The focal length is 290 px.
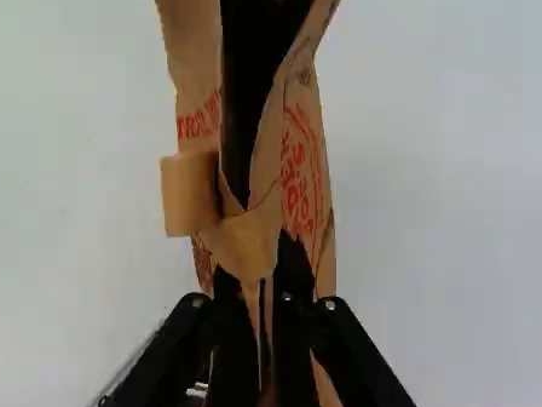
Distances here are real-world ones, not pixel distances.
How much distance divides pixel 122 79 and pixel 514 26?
1327 mm

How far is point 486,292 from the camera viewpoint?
88.4 cm

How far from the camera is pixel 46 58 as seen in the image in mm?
886

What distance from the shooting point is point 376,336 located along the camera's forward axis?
2.825 feet

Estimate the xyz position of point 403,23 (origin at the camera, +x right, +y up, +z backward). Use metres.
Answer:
(0.444, 0.603, -0.936)

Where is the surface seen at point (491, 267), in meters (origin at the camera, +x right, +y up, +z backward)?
(0.658, -0.187, -0.890)

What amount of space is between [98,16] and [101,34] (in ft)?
0.226

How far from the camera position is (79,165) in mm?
867

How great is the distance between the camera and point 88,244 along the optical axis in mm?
852

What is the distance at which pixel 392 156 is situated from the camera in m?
0.906

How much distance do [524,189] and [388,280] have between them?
52.0cm

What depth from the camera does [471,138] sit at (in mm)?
918

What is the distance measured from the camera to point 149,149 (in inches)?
34.51

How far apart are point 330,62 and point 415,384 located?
0.993 m

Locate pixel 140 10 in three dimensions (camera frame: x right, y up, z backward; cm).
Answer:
(-43.6, 64.7, -90.8)

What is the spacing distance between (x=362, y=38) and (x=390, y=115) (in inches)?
10.96

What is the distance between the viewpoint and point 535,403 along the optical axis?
0.864 meters

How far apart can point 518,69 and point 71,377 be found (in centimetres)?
167.3
